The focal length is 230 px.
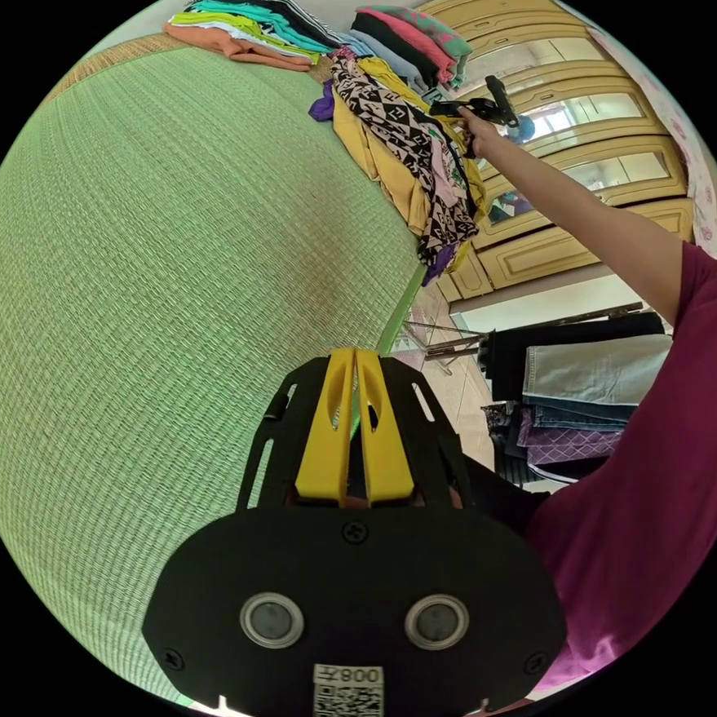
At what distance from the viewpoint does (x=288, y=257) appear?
0.24 m

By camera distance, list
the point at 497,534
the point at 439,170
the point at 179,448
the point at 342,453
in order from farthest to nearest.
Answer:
the point at 439,170 > the point at 179,448 > the point at 342,453 > the point at 497,534

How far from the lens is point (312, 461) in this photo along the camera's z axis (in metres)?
0.07

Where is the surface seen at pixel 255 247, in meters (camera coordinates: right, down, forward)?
(-0.109, -0.119, 0.214)

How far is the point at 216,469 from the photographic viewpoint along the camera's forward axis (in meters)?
0.16

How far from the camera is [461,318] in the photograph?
187.7 cm

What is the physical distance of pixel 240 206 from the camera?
0.674 feet

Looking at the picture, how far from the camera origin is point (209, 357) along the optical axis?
17.4 cm

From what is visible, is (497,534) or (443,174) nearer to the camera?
(497,534)

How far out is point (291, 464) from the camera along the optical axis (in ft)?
0.22

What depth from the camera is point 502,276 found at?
1.49 m

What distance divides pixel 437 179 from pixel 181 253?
494 millimetres

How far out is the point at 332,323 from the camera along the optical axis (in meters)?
0.26

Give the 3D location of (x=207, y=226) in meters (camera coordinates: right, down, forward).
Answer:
(-0.154, -0.135, 0.181)

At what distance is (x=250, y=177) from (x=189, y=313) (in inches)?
7.64

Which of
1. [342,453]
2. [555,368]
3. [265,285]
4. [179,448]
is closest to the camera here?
[342,453]

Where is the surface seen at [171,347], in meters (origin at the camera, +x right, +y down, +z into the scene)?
(-0.156, -0.010, 0.154)

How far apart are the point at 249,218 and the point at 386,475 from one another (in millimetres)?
276

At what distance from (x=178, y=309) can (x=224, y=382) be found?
0.08 m

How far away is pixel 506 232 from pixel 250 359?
5.686 feet

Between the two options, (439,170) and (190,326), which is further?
(439,170)

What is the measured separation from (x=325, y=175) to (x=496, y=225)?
58.07 inches

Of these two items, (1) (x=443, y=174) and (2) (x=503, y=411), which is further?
(2) (x=503, y=411)
